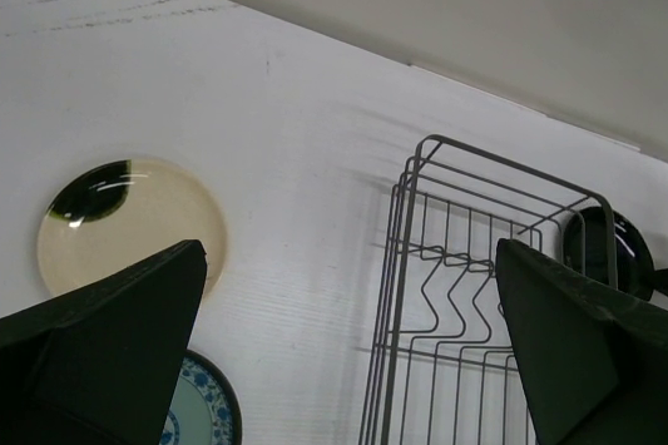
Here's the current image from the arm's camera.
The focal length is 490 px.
Q: Based on the photo, which is closer to the gripper's fingertips: the dish rack at column 446, row 424 or the cream plate at column 127, row 208?
A: the cream plate
Q: Which horizontal direction in the frame leads the blue-patterned plate at column 202, row 436 to the dish rack at column 446, row 424?
A: right
Q: Does forward motion of 4.4 cm put the gripper's fingertips on the far side of the point level with the blue-patterned plate at column 202, row 436?
A: yes
Q: Considering only the image's vertical axis, to reach the cream plate at column 127, row 208, which way does the blue-patterned plate at column 202, row 436 need to move?
A: up
